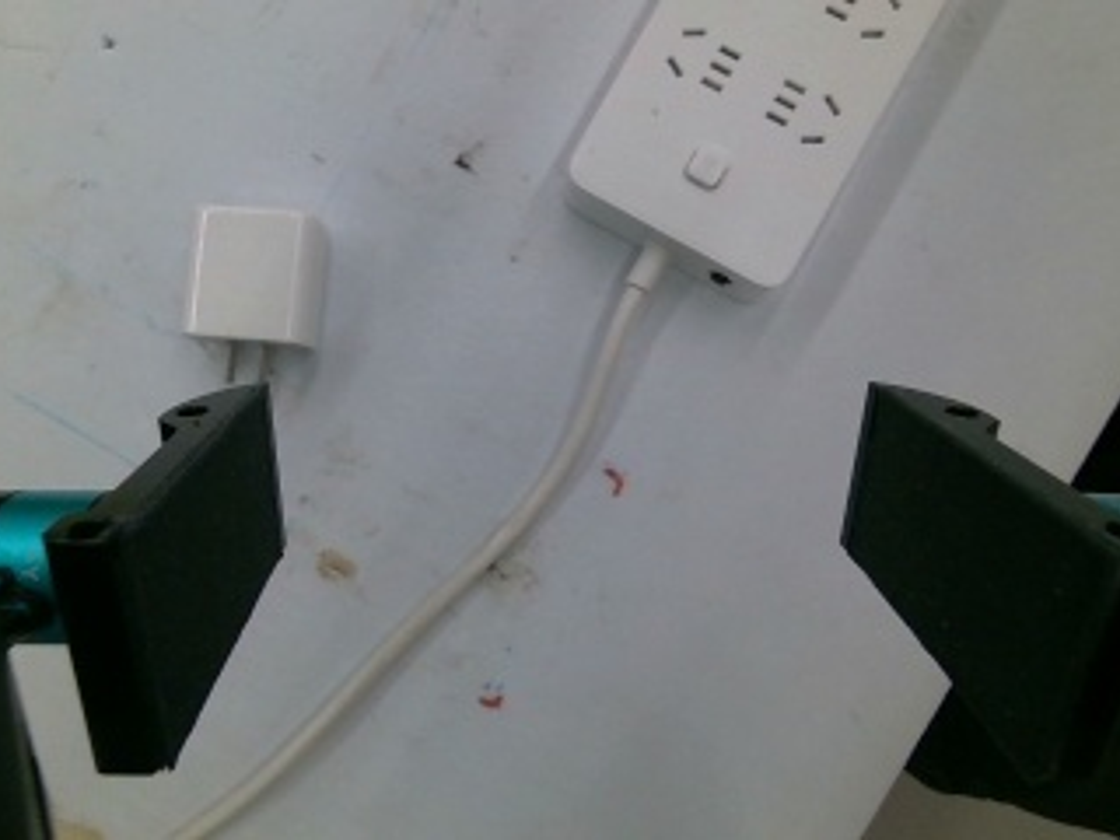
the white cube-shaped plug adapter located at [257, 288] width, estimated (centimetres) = 4.7
